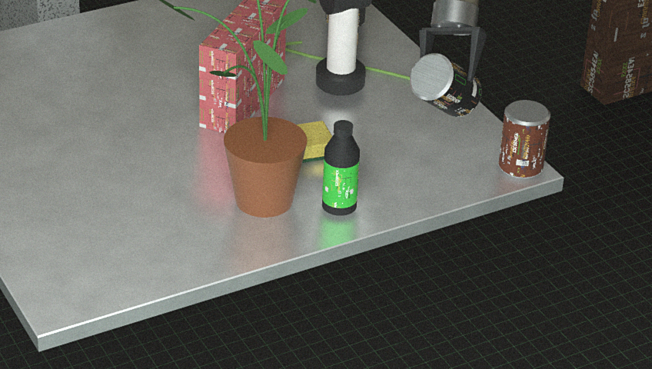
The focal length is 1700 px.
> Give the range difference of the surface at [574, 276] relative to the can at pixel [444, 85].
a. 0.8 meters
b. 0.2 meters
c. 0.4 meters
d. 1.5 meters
d.
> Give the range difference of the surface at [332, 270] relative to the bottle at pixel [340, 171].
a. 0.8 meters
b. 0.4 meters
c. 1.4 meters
c.
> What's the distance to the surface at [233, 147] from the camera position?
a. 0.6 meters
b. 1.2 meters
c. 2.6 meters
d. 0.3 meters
c.
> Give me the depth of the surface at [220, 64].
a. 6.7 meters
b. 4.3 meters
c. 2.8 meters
c.
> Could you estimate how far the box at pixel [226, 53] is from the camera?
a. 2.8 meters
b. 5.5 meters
a.
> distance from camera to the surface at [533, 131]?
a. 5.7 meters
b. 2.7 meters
b.
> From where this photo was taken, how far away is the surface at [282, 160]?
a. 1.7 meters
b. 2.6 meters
b.
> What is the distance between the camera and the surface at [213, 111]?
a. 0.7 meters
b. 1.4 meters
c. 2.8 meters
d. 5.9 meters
c.
